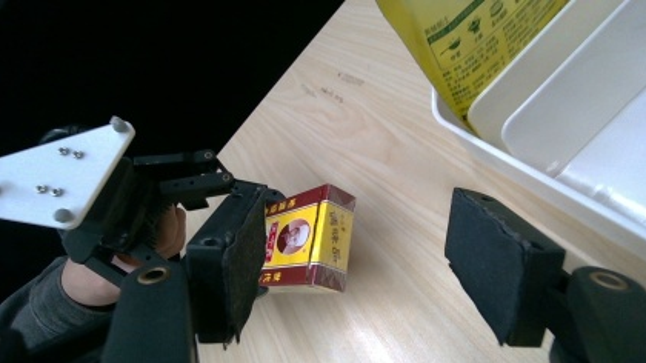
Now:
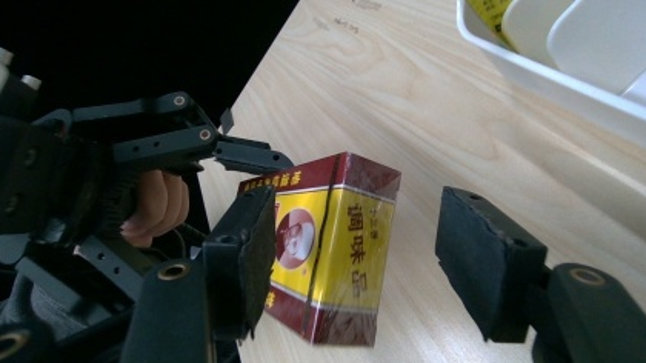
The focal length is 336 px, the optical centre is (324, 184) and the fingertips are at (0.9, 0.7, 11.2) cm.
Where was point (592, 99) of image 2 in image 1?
[535, 179]
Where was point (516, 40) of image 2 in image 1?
[478, 128]
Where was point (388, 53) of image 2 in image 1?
[369, 122]
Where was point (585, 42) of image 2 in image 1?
[528, 136]
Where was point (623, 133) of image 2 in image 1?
[559, 207]
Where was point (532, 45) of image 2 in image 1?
[491, 133]
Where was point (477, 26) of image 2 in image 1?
[448, 114]
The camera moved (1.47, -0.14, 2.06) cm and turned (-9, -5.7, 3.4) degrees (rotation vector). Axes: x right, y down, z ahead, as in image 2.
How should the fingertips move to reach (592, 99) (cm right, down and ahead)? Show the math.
Same point in image 1: (535, 179)
Lens distortion: small
Corrected for the turn = (535, 179) rotated by (9, 5.7, -3.4) degrees = (587, 108)
Parallax in y = 108 - 99 = 9 px, too small to triangulate
Depth ≈ 10.6 cm
Right of the camera = (x - centre x) × depth / focal length = (592 - 324) × 10.6 / 336 = 8.5 cm
Down from the camera = (y - centre y) × depth / focal length = (99 - 184) × 10.6 / 336 = -2.7 cm
From the fingertips = (right, down, depth) - fingertips = (8.5, -2.7, 10.6) - (0.9, 0.7, 11.2) = (7.6, -3.4, -0.6) cm
Is that point where the fingertips would close? no
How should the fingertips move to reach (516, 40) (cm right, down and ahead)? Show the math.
Same point in image 1: (478, 128)
Lens distortion: small
Corrected for the turn = (478, 128) rotated by (9, 5.7, -3.4) degrees = (523, 56)
Parallax in y = 56 - 40 = 16 px
Pixels from centre = 56 - 184 = -128 px
Depth = (focal length × move down - pixels from centre × move ahead) / parallax = (336 × (-0.14) - (-128) × 2.06) / 16 = (-47.04 - (-263.68)) / 16 = 216.64 / 16 = 13.5 cm
Right of the camera = (x - centre x) × depth / focal length = (516 - 324) × 13.5 / 336 = 7.7 cm
Down from the camera = (y - centre y) × depth / focal length = (40 - 184) × 13.5 / 336 = -5.8 cm
From the fingertips = (right, down, depth) - fingertips = (7.7, -5.8, 13.5) - (0.9, 0.7, 11.2) = (6.8, -6.5, 2.3) cm
Is that point where the fingertips would close? no
